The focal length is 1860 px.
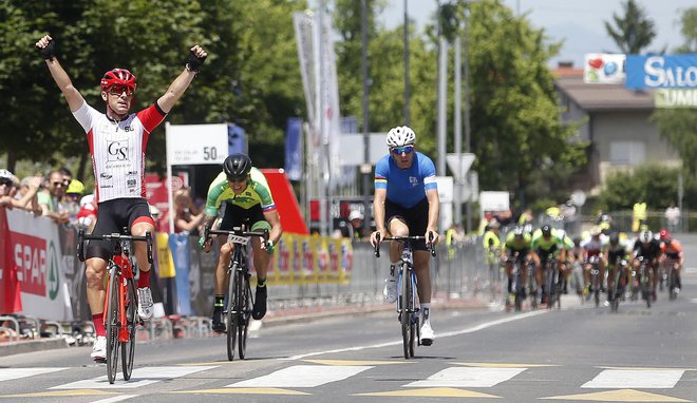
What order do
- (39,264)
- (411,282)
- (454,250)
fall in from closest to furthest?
(411,282), (39,264), (454,250)

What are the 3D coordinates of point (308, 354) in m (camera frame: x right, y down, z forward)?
(-0.33, 1.28, 15.50)

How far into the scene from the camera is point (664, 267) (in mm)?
44750

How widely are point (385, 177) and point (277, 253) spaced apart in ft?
46.0

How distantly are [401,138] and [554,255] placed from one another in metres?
20.8

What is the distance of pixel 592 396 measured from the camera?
1131 cm

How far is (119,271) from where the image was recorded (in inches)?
487

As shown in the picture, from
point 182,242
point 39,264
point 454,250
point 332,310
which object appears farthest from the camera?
point 454,250

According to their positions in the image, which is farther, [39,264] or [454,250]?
[454,250]

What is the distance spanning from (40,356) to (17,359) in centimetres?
58

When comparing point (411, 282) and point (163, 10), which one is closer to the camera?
point (411, 282)

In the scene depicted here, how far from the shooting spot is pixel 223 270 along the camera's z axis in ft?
49.3

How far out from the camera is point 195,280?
23781mm

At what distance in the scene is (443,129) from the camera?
53344 millimetres

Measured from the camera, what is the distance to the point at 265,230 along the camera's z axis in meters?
14.8

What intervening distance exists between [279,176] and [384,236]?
2191cm

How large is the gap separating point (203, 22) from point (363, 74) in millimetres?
5746

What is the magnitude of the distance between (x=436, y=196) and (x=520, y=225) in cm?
1982

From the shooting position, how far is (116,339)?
12.1 m

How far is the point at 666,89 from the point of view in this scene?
55.5 meters

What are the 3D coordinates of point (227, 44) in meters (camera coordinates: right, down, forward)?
(-2.85, -3.70, 43.78)

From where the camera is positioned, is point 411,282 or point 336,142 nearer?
point 411,282

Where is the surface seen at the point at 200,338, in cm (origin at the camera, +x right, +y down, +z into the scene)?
(-172, 159, 2153)
